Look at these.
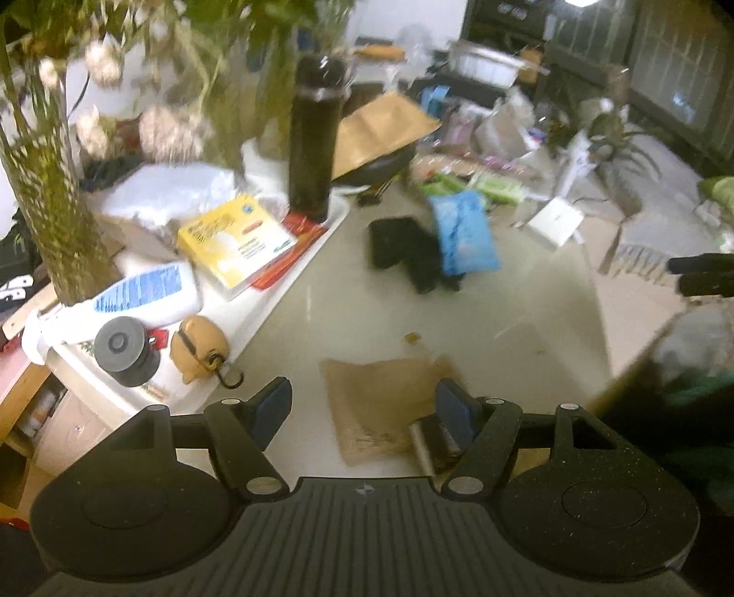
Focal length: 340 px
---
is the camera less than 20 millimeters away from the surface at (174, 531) No.
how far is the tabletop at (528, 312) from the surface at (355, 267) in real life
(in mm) About 241 millimeters apart.
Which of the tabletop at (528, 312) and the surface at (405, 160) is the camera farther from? The surface at (405, 160) is farther.
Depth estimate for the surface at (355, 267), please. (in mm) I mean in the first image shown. Somewhere near 429 millimeters.
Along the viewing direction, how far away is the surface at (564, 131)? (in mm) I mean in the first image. Around 1312 millimeters.
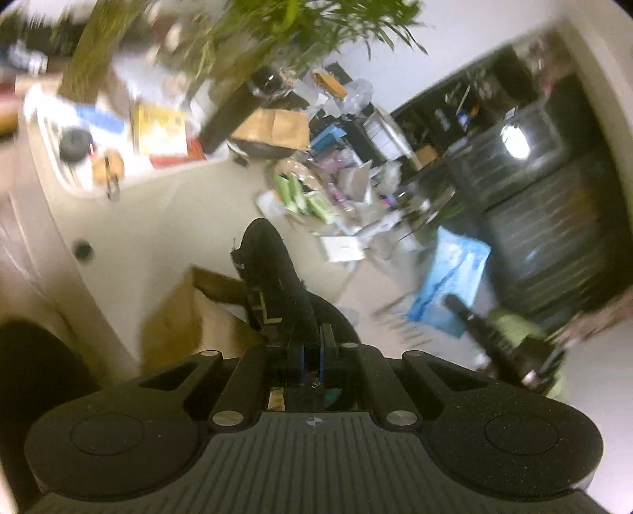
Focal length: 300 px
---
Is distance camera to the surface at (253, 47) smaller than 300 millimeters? No.
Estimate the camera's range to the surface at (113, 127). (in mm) The depth is 350 millimeters.
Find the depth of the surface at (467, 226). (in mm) Somewhere near 2092 millimeters.
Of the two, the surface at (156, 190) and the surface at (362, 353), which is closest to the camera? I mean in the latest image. That would be the surface at (362, 353).
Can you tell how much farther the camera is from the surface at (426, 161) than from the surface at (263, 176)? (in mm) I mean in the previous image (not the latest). Roughly 103 millimeters farther from the camera.
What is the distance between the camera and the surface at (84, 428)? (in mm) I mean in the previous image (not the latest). It's roughly 235 millimeters from the lens.
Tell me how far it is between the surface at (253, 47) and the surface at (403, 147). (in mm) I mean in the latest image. About 666 millimeters apart.
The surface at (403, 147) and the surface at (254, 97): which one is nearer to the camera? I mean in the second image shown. The surface at (254, 97) is closer to the camera.
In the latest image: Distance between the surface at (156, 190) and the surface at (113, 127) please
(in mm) Roughly 137 millimeters.
